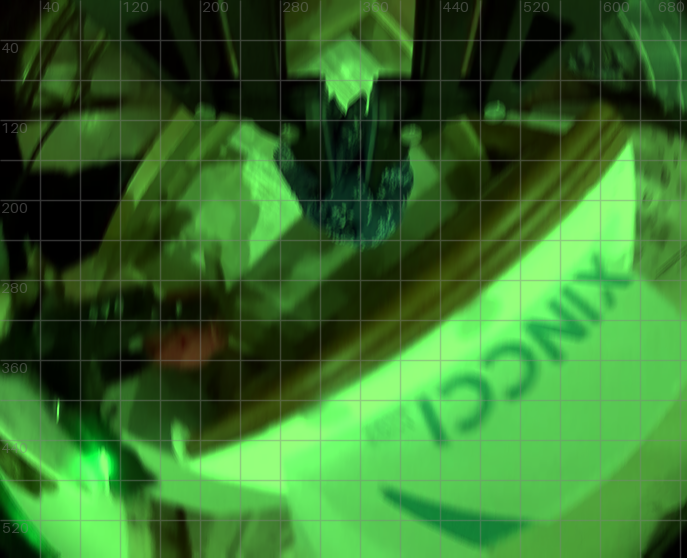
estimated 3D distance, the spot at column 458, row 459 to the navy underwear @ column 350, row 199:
13.5 cm.
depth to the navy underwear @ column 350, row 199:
10.8 cm.
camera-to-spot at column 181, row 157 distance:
18.6 cm.
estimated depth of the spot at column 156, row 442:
23.8 cm.
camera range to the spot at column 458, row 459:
10.7 cm.
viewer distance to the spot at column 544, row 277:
11.1 cm.
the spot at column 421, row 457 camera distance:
11.9 cm.
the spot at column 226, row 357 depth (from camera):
29.7 cm.
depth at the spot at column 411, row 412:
14.1 cm.
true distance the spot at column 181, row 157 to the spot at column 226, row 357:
22.4 cm.
